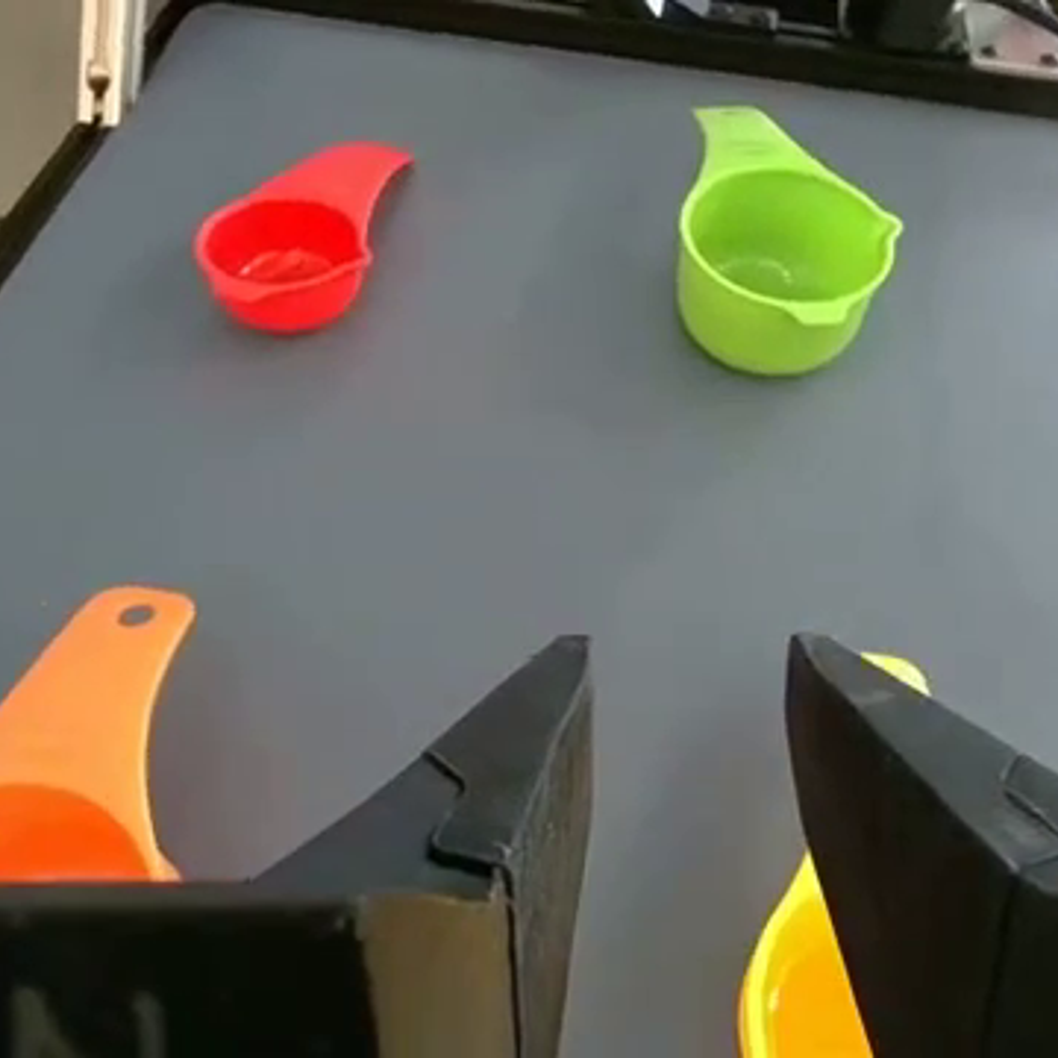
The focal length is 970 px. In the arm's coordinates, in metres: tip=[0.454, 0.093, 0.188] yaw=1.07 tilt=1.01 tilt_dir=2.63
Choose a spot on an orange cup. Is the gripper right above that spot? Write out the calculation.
Orange cup: at (27, 806)
Going straight down, the gripper lands at: (630, 1020)
Error right in the picture ≈ -0.145 m
Error up in the picture ≈ 0.031 m
Picture right, in the arm's axes = (cos(yaw), sin(yaw)) = (cos(1.07), sin(1.07)) = (0.480, 0.877)
Picture up, in the arm's axes = (-sin(yaw), cos(yaw)) = (-0.877, 0.480)
Move = error right * picture right + error up * picture up = -0.145 * (0.480, 0.877) + 0.031 * (-0.877, 0.480) = (-0.097, -0.112) m
Target = tip + move = (0.454, 0.093) + (-0.097, -0.112) = (0.357, -0.019) m
Length of the move = sqrt((-0.097)^2 + (-0.112)^2) = 0.148 m
Lined up (within 0.02 m)? 0.148 >= 0.02, so no
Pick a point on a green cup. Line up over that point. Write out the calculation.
Green cup: at (786, 236)
Going straight down, the gripper lands at: (630, 1020)
Error right in the picture ≈ 0.063 m
Error up in the picture ≈ 0.285 m
Picture right, in the arm's axes = (cos(yaw), sin(yaw)) = (cos(1.07), sin(1.07)) = (0.480, 0.877)
Picture up, in the arm's axes = (-sin(yaw), cos(yaw)) = (-0.877, 0.480)
Move = error right * picture right + error up * picture up = 0.063 * (0.480, 0.877) + 0.285 * (-0.877, 0.480) = (-0.220, 0.192) m
Target = tip + move = (0.454, 0.093) + (-0.220, 0.192) = (0.234, 0.285) m
Length of the move = sqrt((-0.220)^2 + 0.192^2) = 0.292 m
Lined up before moving (within 0.02 m)? 0.292 >= 0.02, so no
